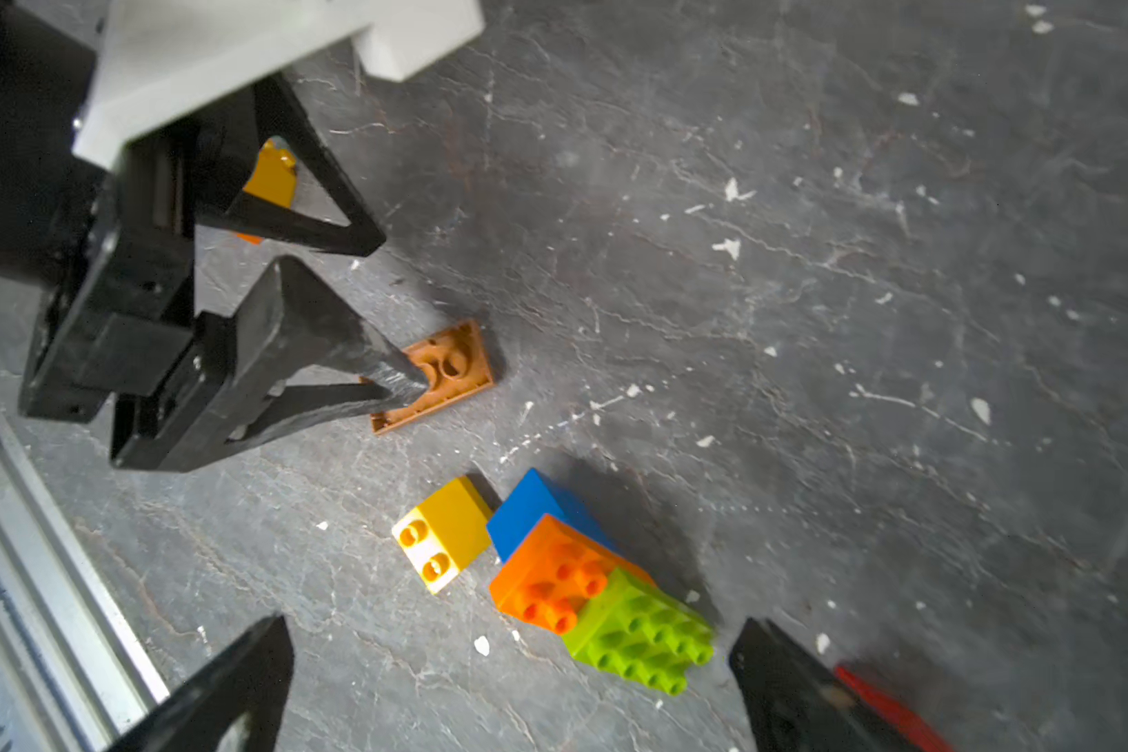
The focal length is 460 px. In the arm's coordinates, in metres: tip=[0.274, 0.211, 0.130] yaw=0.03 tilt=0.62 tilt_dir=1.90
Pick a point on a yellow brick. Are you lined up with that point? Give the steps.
Yellow brick: at (447, 531)
Spot straight below the gripper: (561, 565)
Offset right in the picture ≈ -0.054 m
Offset up in the picture ≈ 0.002 m
Picture right, in the arm's axes = (cos(yaw), sin(yaw)) = (cos(0.03), sin(0.03)) = (1.000, 0.030)
Picture up, in the arm's axes = (-sin(yaw), cos(yaw)) = (-0.030, 1.000)
Move = offset right × picture right + offset up × picture up = -0.054 × (1.000, 0.030) + 0.002 × (-0.030, 1.000) = (-0.054, 0.000) m
New position = tip + move = (0.274, 0.211) + (-0.054, 0.000) = (0.220, 0.211) m
Distance to move = √((-0.054)² + 0.000²) = 0.054 m
Lined up (within 0.02 m)? 0.054 ≥ 0.02, so no
